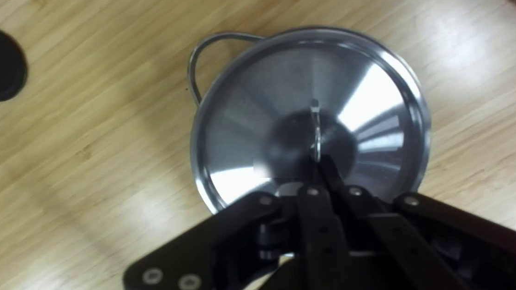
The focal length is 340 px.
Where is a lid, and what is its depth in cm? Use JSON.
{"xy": [255, 107], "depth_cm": 16.8}
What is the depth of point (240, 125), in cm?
17.0
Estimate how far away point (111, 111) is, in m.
0.227
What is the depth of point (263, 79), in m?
0.166
